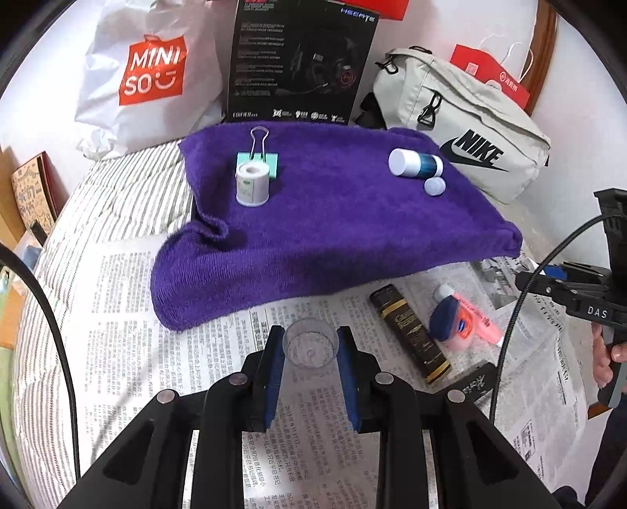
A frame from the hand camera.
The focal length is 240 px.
* **the white tape roll at (251, 183)–the small white cap at (434, 186) distance:** 219 mm
* **depth at the blue-and-white bottle at (415, 163):** 260 mm
* **closer to camera (point (506, 201) vs the small white cap at (434, 186)):** the small white cap at (434, 186)
* **camera-to-point (471, 101) distance:** 258 mm
* **nearer of point (399, 394) and the round blue-lidded pink jar at (450, 319):** point (399, 394)
* **the white tape roll at (251, 183) distance from lens:** 181 mm
